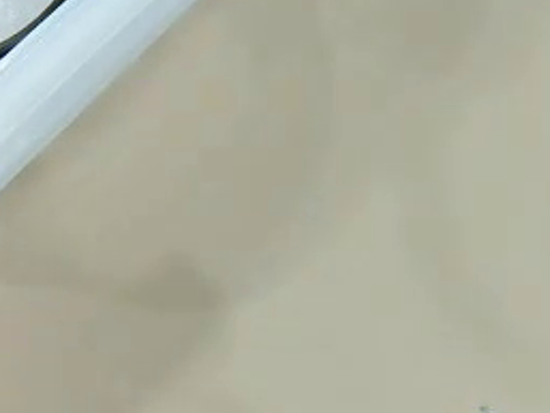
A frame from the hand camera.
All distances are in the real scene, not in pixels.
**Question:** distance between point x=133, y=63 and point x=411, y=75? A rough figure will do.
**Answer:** 0.13 meters

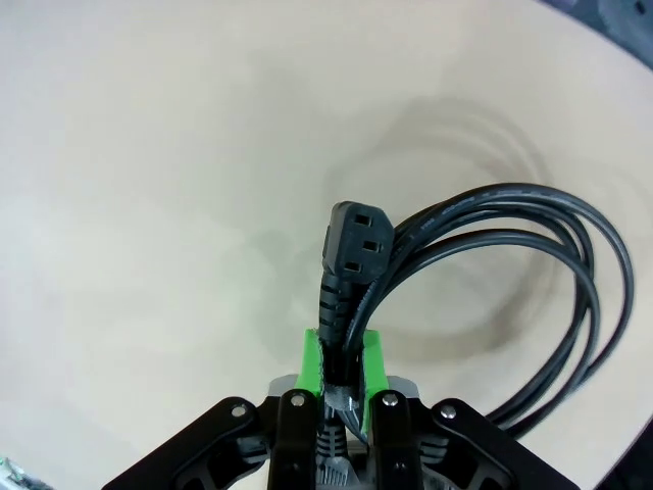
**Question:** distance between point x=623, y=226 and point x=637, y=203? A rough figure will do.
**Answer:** 0.02 meters

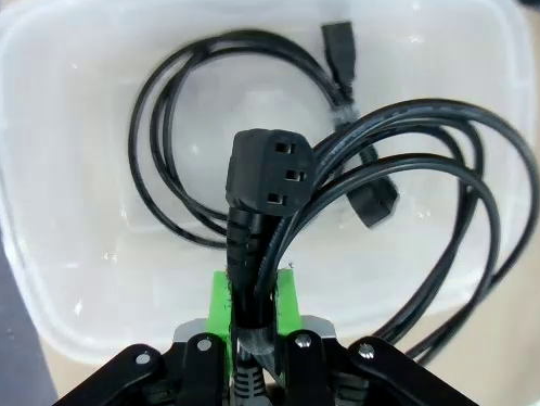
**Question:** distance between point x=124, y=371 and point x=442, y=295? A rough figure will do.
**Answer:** 0.23 meters

